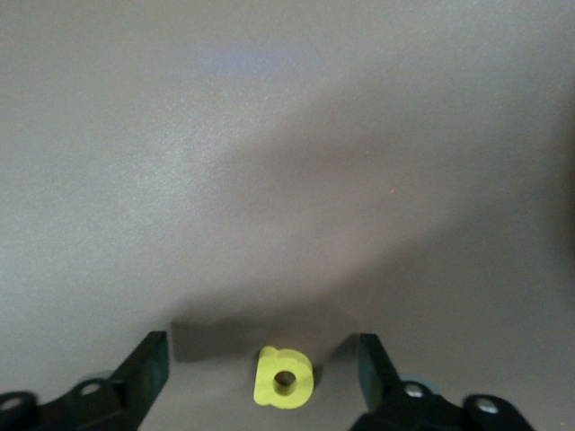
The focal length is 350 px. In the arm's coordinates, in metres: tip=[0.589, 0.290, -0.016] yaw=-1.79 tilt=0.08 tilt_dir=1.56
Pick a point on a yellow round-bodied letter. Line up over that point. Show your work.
Yellow round-bodied letter: pixel (284, 378)
Going straight down, the gripper lands at: (266, 343)
Gap right in the image ≈ 0.009 m
Gap up in the image ≈ -0.011 m
Image right, in the arm's axes = (cos(yaw), sin(yaw)) = (cos(-1.79), sin(-1.79)) = (-0.217, -0.976)
Image up, in the arm's axes = (-sin(yaw), cos(yaw)) = (0.976, -0.217)
Move = gap right × image right + gap up × image up = 0.009 × (-0.217, -0.976) + (-0.011) × (0.976, -0.217) = (-0.013, -0.006) m
Target = tip + move = (0.589, 0.290) + (-0.013, -0.006) = (0.576, 0.284) m
Length of the move = √((-0.013)² + (-0.006)²) = 0.014 m
Lined up before the move (within 0.02 m)? 0.014 < 0.02, so yes
